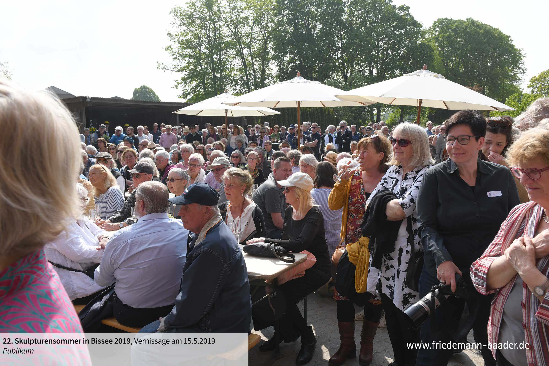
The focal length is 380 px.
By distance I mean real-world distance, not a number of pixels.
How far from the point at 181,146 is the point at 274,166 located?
10.5 feet

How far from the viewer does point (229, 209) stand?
4477 mm

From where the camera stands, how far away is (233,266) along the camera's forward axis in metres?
2.63

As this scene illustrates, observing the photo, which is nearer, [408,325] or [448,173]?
[448,173]

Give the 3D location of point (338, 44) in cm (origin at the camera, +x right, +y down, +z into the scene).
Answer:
(688, -1478, 4038)

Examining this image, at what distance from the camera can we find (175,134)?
16.0 metres

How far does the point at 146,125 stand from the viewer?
68.4 feet

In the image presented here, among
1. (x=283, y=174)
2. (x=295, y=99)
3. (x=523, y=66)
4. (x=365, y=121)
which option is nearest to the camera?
(x=283, y=174)

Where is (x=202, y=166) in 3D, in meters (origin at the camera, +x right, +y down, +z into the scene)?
(-1.30, -0.30, 6.83)

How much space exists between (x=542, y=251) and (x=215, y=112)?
40.7 ft

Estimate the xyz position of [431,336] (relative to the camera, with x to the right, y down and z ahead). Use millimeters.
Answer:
(978, 955, 2354)

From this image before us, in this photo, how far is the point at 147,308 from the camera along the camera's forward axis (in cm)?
308

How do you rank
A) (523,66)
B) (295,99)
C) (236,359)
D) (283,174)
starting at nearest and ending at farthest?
1. (236,359)
2. (283,174)
3. (295,99)
4. (523,66)

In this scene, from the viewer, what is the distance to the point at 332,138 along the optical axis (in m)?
14.7

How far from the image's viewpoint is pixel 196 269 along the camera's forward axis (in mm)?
2525

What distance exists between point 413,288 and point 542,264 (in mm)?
1160

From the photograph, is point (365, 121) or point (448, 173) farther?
point (365, 121)

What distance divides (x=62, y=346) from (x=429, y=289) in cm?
235

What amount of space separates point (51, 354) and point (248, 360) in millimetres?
2599

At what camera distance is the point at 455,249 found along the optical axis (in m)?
2.44

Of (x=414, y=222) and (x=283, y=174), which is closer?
(x=414, y=222)

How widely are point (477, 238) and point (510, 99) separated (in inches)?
878

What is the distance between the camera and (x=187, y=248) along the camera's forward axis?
10.6ft
